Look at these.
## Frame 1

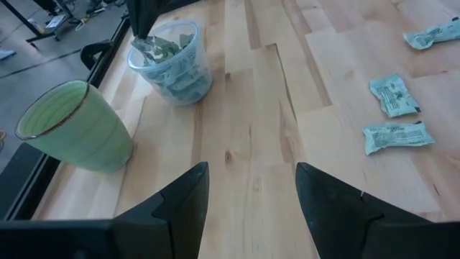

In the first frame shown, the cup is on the left.
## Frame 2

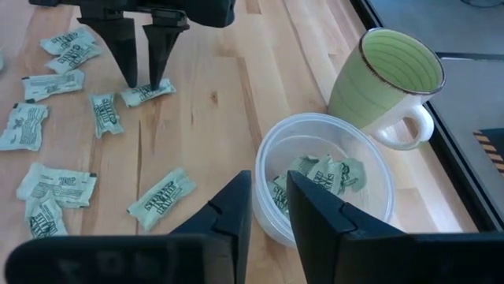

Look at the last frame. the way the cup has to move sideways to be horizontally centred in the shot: left.
